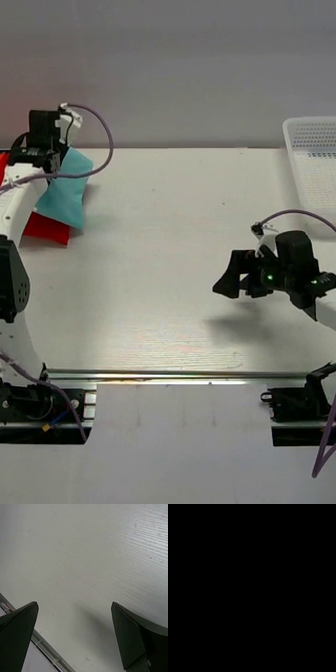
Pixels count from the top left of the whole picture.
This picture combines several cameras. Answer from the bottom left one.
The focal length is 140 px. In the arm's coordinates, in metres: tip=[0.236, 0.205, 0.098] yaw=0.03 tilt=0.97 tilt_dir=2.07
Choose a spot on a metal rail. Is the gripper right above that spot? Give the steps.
Metal rail: at (43, 644)
Going straight down, the gripper lands at: (106, 597)
Error right in the image ≈ -0.155 m
Error up in the image ≈ -0.120 m
Image right, in the arm's axes = (cos(yaw), sin(yaw)) = (cos(0.03), sin(0.03)) = (1.000, 0.030)
Image up, in the arm's axes = (-sin(yaw), cos(yaw)) = (-0.030, 1.000)
Move = error right × image right + error up × image up = -0.155 × (1.000, 0.030) + (-0.120) × (-0.030, 1.000) = (-0.151, -0.125) m
New position = tip + move = (0.236, 0.205) + (-0.151, -0.125) = (0.085, 0.080) m
Length of the move = √((-0.151)² + (-0.125)²) = 0.196 m
Lined up (within 0.02 m)? 0.196 ≥ 0.02, so no
